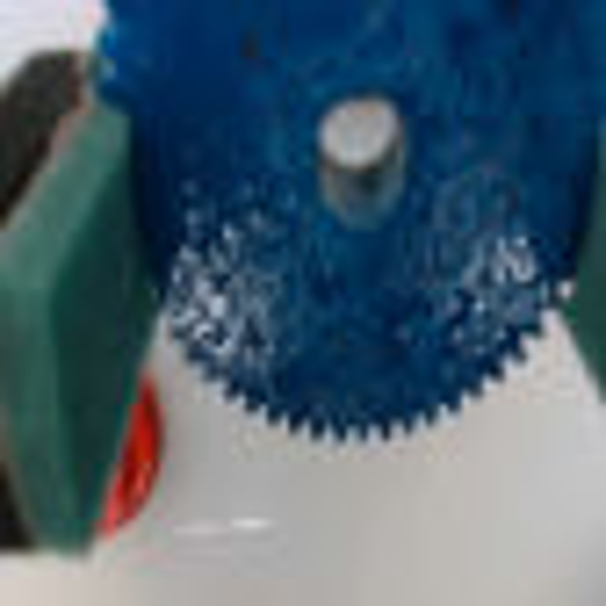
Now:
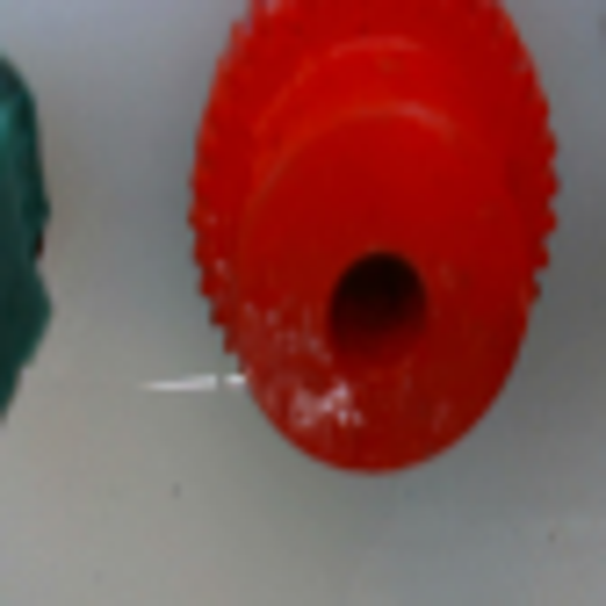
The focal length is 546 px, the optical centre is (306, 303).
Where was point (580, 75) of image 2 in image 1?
out of view
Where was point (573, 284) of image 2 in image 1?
out of view
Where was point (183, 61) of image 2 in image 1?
out of view
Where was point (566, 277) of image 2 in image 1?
out of view
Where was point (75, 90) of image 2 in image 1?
out of view
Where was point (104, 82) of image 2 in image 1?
out of view
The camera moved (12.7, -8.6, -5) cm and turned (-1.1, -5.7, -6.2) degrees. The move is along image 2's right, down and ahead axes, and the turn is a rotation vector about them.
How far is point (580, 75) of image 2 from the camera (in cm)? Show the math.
Same point in image 1: out of view, so can't triangulate
Depth ≈ 20.7 cm
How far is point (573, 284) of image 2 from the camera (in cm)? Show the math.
Same point in image 1: out of view, so can't triangulate
Depth ≈ 23.0 cm
